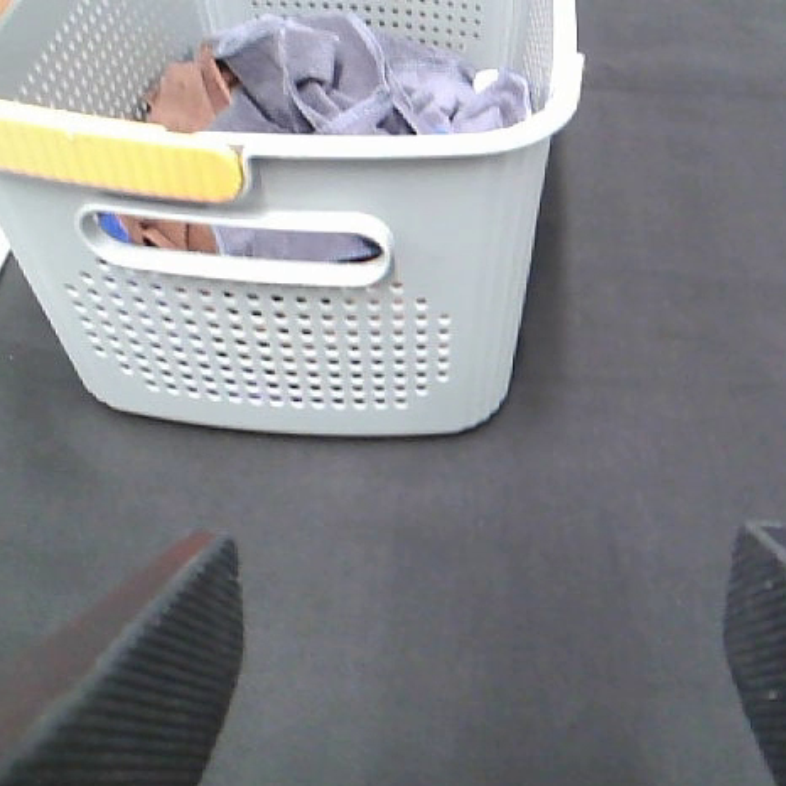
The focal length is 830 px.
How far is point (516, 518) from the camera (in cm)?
41.6
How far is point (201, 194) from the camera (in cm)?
29.7
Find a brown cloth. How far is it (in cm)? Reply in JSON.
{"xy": [194, 88], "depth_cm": 51.3}
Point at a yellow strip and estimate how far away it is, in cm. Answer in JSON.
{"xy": [53, 144], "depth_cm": 28.9}
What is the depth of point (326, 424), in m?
0.42
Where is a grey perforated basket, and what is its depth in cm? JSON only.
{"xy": [393, 344], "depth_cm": 37.7}
